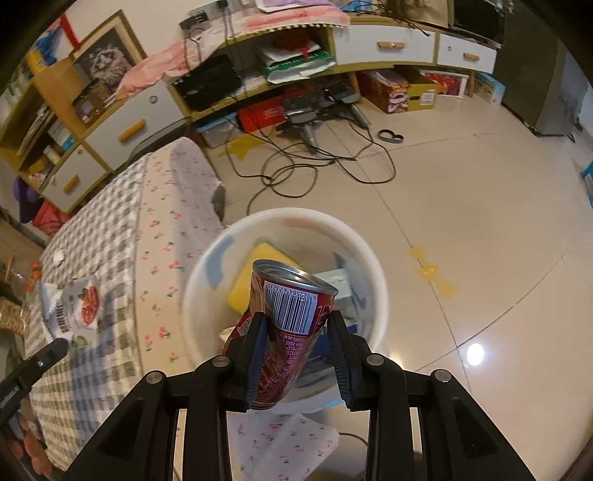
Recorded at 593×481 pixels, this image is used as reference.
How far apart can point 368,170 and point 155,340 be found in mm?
651

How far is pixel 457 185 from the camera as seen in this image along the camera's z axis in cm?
54.1

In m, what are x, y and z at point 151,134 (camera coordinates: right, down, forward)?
(-0.505, -0.432, 0.576)

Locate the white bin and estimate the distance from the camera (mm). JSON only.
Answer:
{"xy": [374, 274], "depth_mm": 177}

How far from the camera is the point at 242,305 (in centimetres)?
25.3

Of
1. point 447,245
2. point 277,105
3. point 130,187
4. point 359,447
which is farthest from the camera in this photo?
point 277,105

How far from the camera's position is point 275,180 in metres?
0.658

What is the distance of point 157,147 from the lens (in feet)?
1.760

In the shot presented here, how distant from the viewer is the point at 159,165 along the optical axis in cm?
31.8

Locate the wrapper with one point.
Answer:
[76,311]

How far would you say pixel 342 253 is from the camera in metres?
0.232

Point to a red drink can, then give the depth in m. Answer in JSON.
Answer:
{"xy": [287, 326], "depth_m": 0.109}

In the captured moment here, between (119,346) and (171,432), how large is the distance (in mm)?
215

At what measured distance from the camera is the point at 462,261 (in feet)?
1.498

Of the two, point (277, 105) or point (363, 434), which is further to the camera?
point (277, 105)

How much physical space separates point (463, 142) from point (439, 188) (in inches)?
12.92

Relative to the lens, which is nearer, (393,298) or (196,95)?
(393,298)

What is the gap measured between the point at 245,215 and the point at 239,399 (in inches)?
23.70

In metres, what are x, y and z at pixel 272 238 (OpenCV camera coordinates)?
(-0.027, -0.024, 0.249)

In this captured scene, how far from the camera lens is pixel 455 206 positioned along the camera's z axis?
517 millimetres
